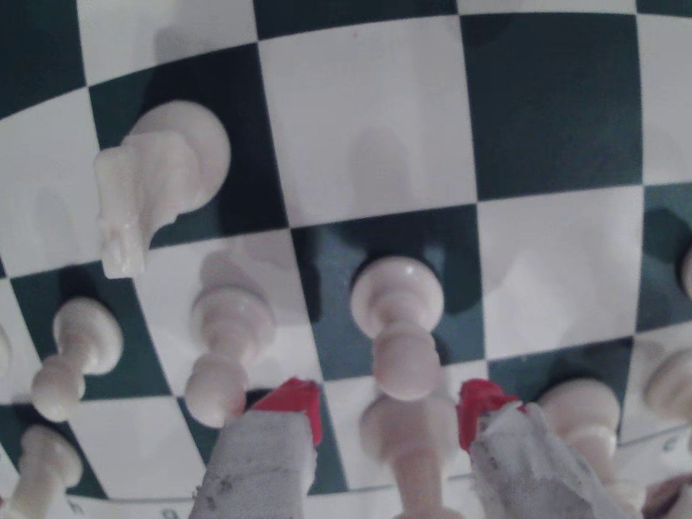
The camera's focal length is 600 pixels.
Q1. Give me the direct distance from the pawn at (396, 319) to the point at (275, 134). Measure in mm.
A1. Somewhere around 42 millimeters.

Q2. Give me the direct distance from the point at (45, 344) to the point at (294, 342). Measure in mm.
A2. That's roughly 66 millimeters.

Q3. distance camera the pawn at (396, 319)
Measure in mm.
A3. Roughly 112 millimeters.

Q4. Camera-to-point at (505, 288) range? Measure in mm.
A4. About 123 millimeters from the camera.

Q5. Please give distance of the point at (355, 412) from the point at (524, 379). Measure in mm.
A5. The distance is about 41 millimeters.

